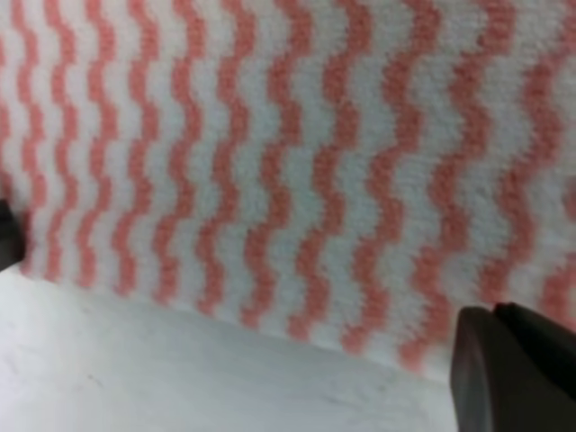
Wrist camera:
The depth of point (43, 275) is 0.184m.
The estimated depth of point (393, 232) from the camera is 0.136m.
Measured point to point, point (319, 24) and point (43, 275) are 0.120m apart.
Point (419, 299) appears at a camera distance of 0.135m.
The z-distance from the camera to point (387, 262) is 0.137m.
